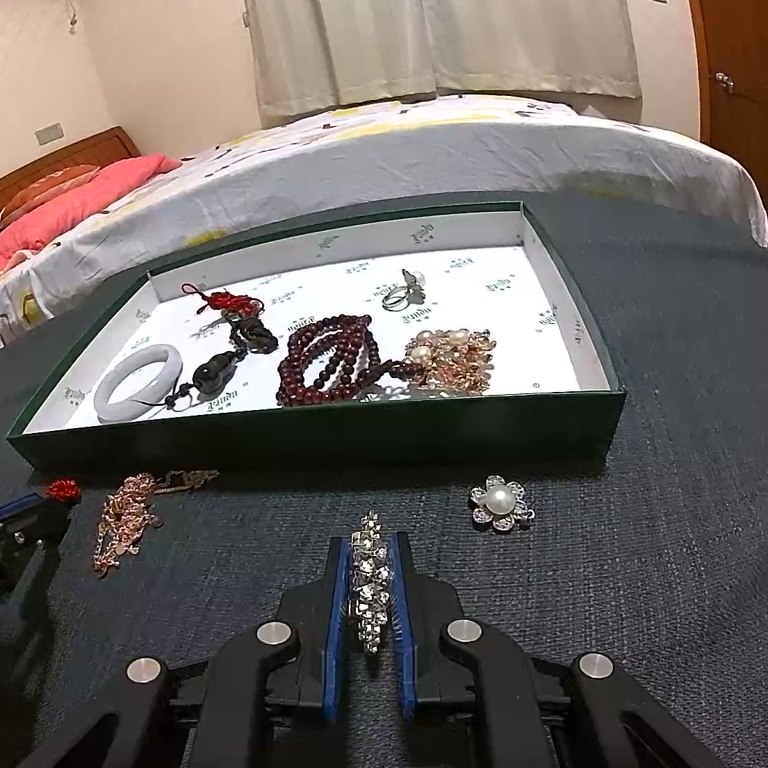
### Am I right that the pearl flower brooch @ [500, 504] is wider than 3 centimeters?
no

